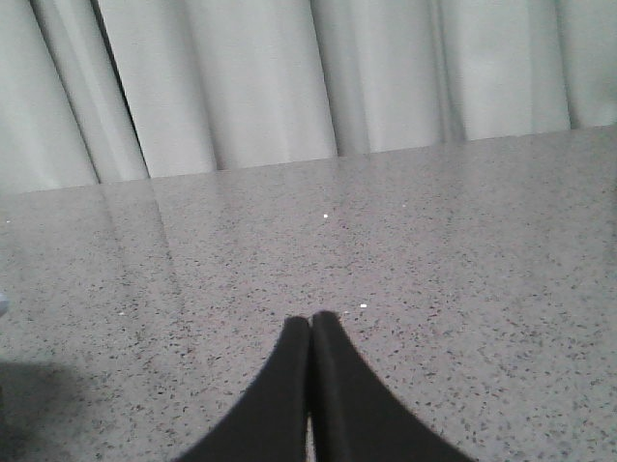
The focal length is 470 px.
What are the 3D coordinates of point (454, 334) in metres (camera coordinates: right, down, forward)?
(0.079, 0.056, 0.257)

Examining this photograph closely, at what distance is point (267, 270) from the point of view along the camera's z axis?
35.7cm

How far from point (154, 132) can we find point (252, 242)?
30.8 centimetres

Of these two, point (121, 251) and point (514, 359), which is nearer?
point (514, 359)

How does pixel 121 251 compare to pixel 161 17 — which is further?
pixel 161 17

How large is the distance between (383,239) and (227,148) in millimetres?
356

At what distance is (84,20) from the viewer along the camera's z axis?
0.58 meters

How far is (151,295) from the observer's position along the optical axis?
0.35m

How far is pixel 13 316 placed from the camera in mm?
349

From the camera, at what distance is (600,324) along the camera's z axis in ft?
0.81

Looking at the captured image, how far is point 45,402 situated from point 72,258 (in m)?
0.20

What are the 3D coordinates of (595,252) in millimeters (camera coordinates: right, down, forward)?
(188, 14, 313)

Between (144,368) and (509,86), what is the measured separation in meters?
0.52

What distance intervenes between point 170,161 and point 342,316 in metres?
0.44

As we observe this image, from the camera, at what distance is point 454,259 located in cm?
33.2

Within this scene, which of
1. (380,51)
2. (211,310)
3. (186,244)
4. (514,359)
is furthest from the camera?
(380,51)

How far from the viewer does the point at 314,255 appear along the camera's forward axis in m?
0.37

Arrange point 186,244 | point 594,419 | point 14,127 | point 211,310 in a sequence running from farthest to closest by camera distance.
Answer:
point 14,127 > point 186,244 > point 211,310 > point 594,419

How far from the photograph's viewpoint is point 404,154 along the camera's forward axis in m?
0.59

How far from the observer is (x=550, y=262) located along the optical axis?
309mm

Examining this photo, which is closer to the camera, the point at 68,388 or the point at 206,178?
the point at 68,388

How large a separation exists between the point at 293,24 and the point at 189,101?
16.7cm

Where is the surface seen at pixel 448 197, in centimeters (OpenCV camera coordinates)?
(12.9, -3.1, 43.6)
